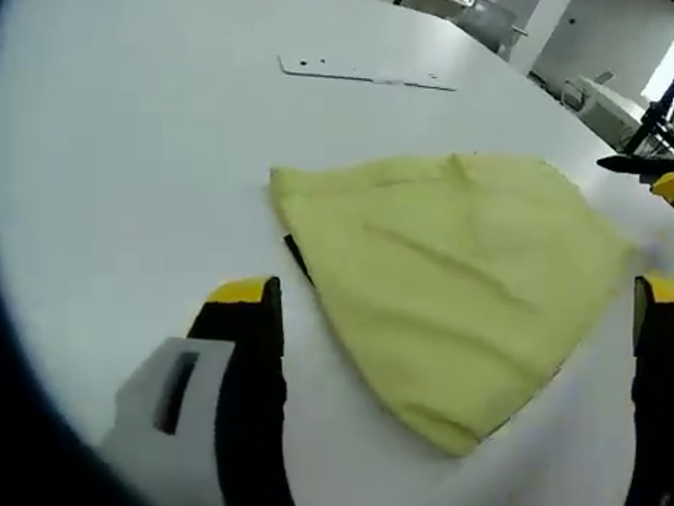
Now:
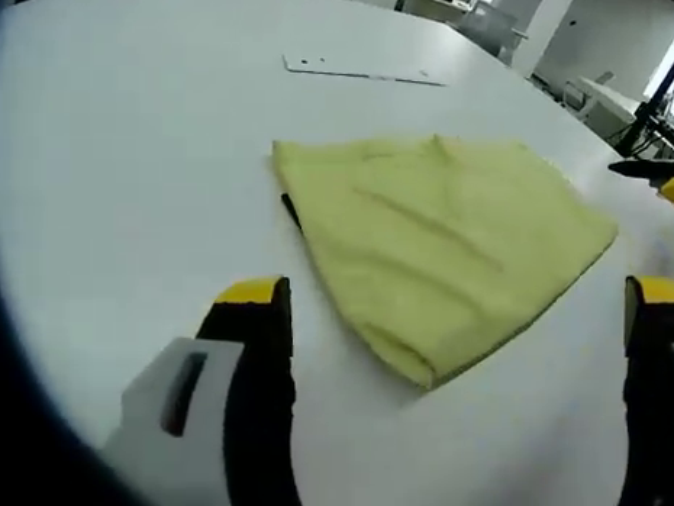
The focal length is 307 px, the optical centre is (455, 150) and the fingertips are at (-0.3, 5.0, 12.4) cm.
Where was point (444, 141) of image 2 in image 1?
[462, 160]
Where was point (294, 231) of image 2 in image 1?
[302, 278]
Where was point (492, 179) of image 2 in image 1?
[513, 203]
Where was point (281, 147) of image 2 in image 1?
[280, 175]
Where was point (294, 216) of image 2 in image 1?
[301, 263]
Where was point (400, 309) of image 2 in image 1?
[424, 373]
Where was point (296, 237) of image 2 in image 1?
[304, 283]
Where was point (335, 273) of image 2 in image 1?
[351, 330]
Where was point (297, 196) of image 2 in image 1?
[302, 237]
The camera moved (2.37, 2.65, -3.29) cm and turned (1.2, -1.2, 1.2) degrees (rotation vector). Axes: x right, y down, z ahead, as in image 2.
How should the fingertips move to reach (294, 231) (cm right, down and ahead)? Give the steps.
In image 1: (302, 278)
Lens distortion: too large to triangulate
Depth by eye ≈ 18.3 cm
Right of the camera ≈ -11.0 cm
Down from the camera ≈ 5.5 cm
From the fingertips = (right, down, depth) - fingertips = (-11.0, 5.5, 18.3) - (-0.3, 5.0, 12.4) = (-10.7, 0.5, 5.9) cm
Between the fingers? no
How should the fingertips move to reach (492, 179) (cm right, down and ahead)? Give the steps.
In image 1: (513, 203)
Lens distortion: small
Without the rotation = (513, 203) rotated by (-1.2, 1.2, -1.2) degrees = (521, 209)
Shift in y = 209 - 179 = 30 px
Pixels from centre = 209 - 150 = 59 px
Depth = (focal length * move down - pixels from centre * move ahead) / shift = (307 * 2.65 - 59 * (-3.29)) / 30 = (813.55 - (-194.11)) / 30 = 1007.66 / 30 = 33.6 cm
Right of the camera = (x - centre x) * depth / focal length = (492 - 455) * 33.6 / 307 = 4.0 cm
Down from the camera = (y - centre y) * depth / focal length = (179 - 150) * 33.6 / 307 = 3.2 cm
From the fingertips = (right, down, depth) - fingertips = (4.0, 3.2, 33.6) - (-0.3, 5.0, 12.4) = (4.3, -1.8, 21.2) cm
Between the fingers? no
